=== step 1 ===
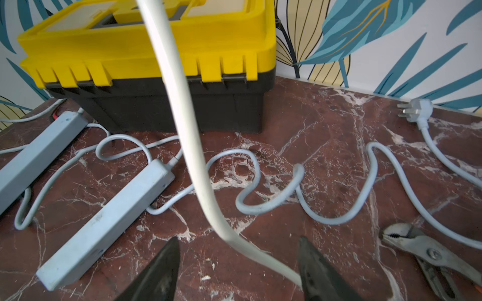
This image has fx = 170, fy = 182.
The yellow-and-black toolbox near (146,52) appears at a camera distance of 21 cm.
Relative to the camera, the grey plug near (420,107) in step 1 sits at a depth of 27 cm.
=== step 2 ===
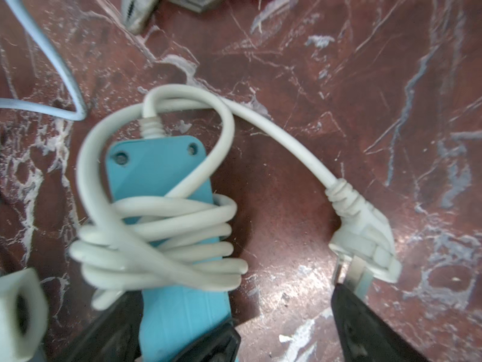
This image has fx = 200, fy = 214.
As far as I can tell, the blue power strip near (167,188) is 10 cm from the camera.
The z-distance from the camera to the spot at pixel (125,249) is 8 cm.
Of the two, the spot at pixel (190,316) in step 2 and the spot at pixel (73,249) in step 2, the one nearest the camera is the spot at pixel (73,249) in step 2.
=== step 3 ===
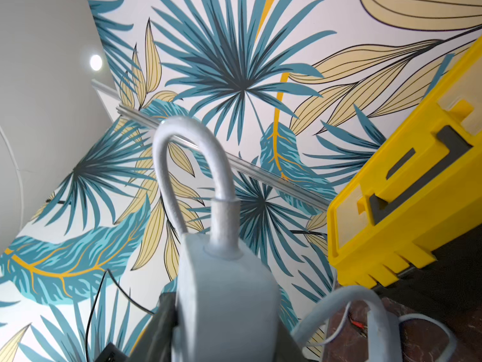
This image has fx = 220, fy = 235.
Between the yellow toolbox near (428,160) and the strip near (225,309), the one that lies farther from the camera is the yellow toolbox.
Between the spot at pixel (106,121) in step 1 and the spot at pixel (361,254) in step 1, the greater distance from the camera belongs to the spot at pixel (106,121) in step 1.
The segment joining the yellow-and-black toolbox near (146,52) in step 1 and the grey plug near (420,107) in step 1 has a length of 42 cm.
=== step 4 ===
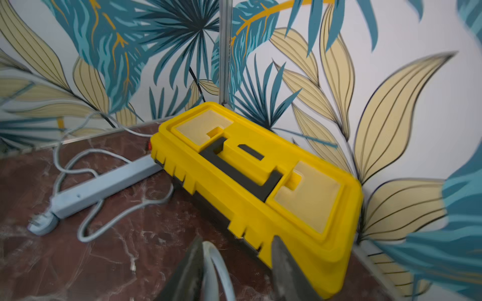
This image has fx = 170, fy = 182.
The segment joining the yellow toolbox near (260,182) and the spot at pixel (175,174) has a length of 15 cm.
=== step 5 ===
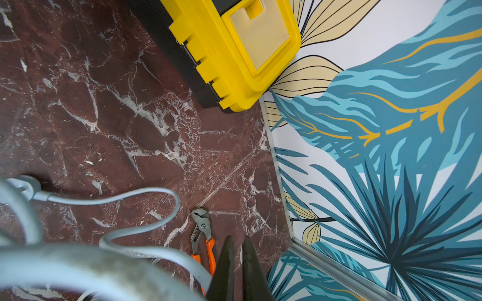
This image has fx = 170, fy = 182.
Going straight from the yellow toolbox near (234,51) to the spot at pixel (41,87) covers 28 cm.
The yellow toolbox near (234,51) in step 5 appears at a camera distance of 21 cm.
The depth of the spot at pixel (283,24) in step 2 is 13 cm.
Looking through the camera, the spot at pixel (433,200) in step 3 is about 27 cm away.
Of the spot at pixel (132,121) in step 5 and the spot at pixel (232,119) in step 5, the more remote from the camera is the spot at pixel (232,119) in step 5.
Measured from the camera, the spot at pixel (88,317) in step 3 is 56 cm away.
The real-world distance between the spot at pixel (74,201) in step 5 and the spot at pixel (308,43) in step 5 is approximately 51 cm.
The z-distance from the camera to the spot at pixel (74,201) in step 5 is 27 cm.
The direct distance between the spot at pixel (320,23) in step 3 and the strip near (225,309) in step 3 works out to 50 cm.
